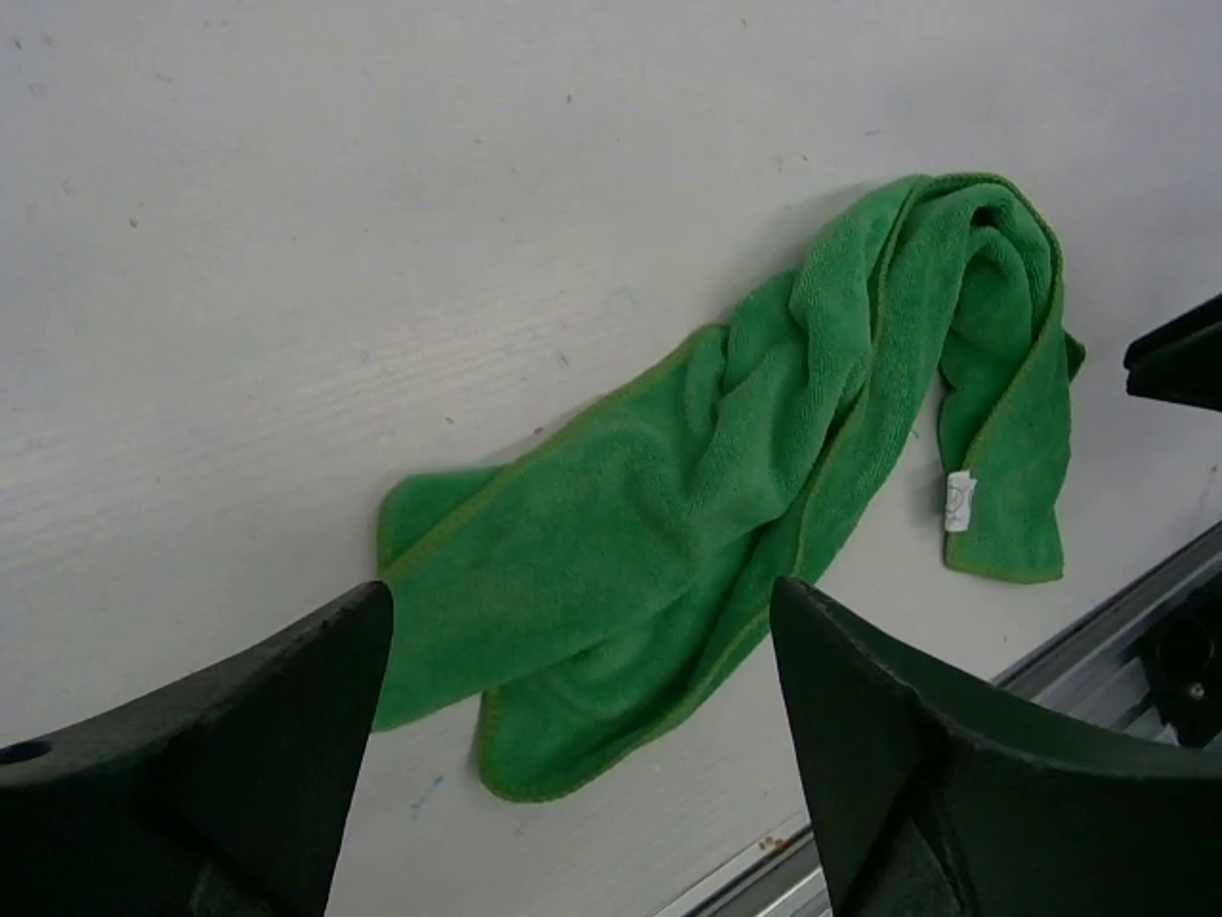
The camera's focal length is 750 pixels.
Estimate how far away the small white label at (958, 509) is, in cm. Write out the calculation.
True size ≈ 3.0 cm
Edges: (956, 532), (963, 470)
Size in the image = √((963 − 956)² + (532 − 470)²) = 62 px
Depth = focal length × true size ÷ size in the image = 750 × 3.0 ÷ 62 = 36.3 cm
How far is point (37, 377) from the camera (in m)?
0.216
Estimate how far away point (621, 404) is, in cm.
28.2
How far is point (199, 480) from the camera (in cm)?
23.2
